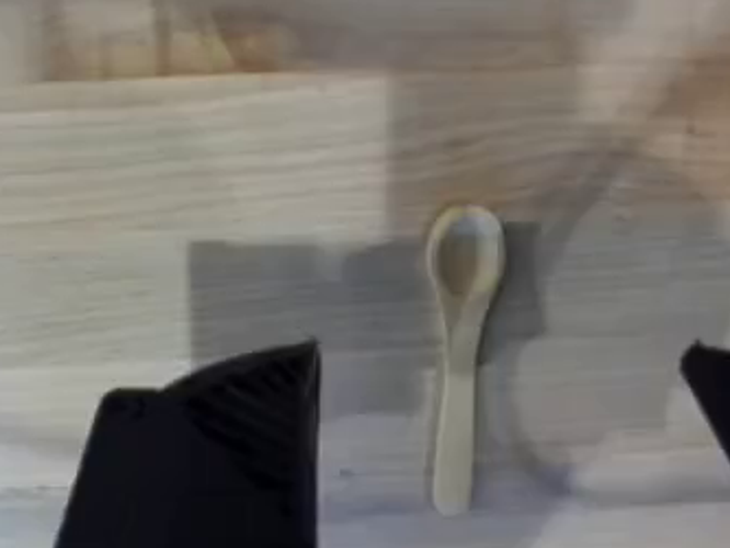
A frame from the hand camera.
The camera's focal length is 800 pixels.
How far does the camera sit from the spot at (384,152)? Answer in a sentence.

In this image, the depth of the spot at (384,152) is roughly 0.256 meters.

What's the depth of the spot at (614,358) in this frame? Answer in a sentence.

In camera coordinates, the spot at (614,358) has a depth of 0.282 meters.

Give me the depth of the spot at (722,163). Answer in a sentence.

In this image, the depth of the spot at (722,163) is roughly 0.268 meters.

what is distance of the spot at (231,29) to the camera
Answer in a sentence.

In camera coordinates, the spot at (231,29) has a depth of 0.242 meters.

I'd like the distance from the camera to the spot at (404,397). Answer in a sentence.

The estimated depth of the spot at (404,397) from the camera is 0.278 meters.

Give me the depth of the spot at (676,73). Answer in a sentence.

The range from the camera to the spot at (676,73) is 0.259 meters.

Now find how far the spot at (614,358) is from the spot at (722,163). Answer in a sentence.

The distance from the spot at (722,163) to the spot at (614,358) is 0.073 meters.

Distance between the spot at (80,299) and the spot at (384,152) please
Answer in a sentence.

The direct distance between the spot at (80,299) and the spot at (384,152) works out to 0.110 meters.

